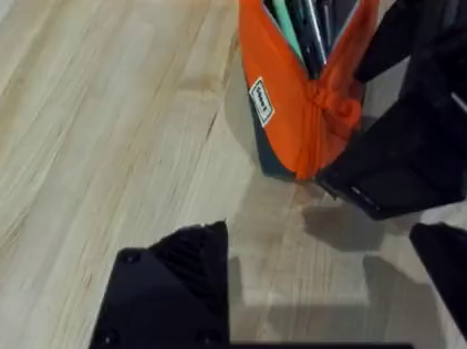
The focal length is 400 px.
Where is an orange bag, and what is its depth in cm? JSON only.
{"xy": [307, 108], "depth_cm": 28.0}
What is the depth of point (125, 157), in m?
0.376
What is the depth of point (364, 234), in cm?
32.6
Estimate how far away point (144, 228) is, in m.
0.350
